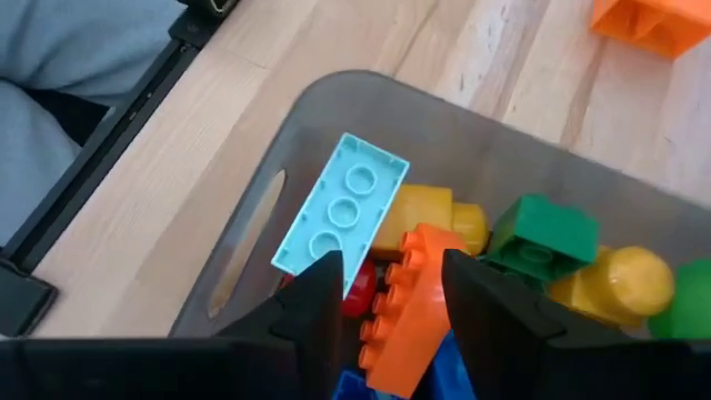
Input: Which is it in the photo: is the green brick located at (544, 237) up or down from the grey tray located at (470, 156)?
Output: down
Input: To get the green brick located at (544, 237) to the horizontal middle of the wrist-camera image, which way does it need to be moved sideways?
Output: left
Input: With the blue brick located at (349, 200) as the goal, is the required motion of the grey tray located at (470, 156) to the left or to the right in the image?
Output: left
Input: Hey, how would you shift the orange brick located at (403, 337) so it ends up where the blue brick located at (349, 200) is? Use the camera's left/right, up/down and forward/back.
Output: 2.1 centimetres left, 5.1 centimetres up, 1.4 centimetres forward
